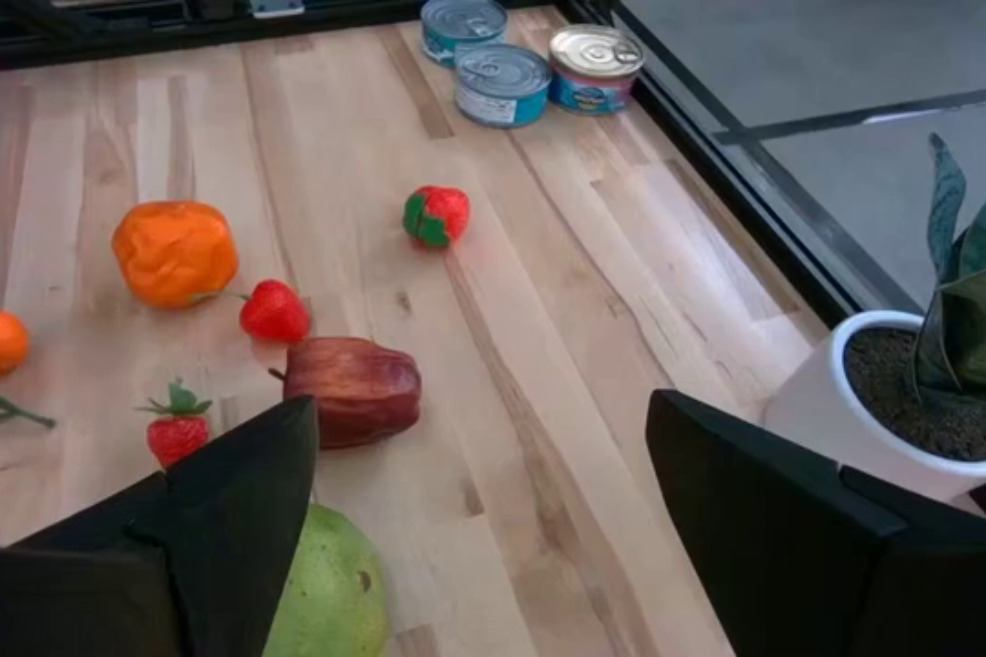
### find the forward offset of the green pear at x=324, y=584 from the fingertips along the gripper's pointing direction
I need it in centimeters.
9.1 centimeters.

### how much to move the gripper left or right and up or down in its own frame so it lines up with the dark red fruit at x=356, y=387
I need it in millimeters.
54 millimeters left and 82 millimeters down.

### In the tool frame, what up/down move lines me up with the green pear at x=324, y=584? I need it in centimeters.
12.6 centimeters down.

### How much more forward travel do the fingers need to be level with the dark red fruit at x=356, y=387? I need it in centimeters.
18.0 centimeters.

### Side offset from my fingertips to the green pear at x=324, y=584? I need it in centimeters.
5.8 centimeters left.

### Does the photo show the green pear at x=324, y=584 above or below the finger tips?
Below.

